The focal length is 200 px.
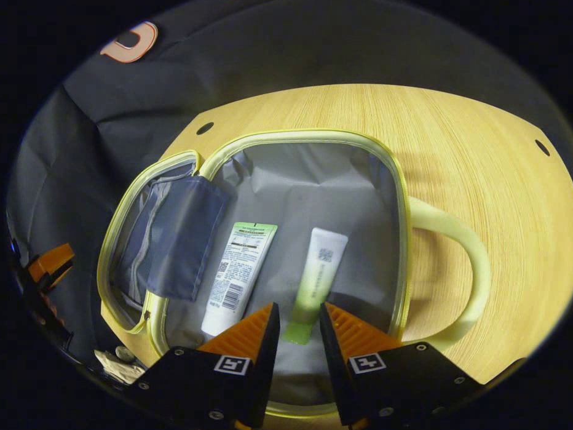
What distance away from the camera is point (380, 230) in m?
0.167

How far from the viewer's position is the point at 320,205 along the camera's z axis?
20.3cm

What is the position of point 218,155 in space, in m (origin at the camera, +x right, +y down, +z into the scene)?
(-0.074, -0.076, 0.208)

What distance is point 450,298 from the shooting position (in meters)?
0.127

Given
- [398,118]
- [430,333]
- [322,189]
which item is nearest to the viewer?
[430,333]

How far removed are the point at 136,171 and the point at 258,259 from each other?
0.821 m

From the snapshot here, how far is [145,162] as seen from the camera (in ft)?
2.146

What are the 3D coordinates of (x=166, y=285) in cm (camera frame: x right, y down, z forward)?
(-10.6, 6.6, 14.5)

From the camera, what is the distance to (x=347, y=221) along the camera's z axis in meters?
0.184

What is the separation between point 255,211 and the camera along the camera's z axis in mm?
223

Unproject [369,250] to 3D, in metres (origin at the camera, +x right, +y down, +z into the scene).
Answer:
(0.073, 0.034, 0.164)

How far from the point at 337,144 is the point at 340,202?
0.065 meters

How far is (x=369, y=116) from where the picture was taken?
0.877 feet

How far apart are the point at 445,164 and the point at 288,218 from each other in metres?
0.218

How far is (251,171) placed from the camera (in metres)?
0.235

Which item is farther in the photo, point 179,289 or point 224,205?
point 224,205

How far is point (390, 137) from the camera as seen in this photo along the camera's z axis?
238 millimetres

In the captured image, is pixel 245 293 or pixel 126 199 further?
pixel 126 199

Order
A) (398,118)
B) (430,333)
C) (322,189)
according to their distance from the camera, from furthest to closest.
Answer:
(398,118), (322,189), (430,333)

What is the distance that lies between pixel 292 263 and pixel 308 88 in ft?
1.376

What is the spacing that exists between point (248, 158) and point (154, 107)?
586 millimetres

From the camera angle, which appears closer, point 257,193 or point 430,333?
point 430,333

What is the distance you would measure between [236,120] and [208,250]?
32.3cm
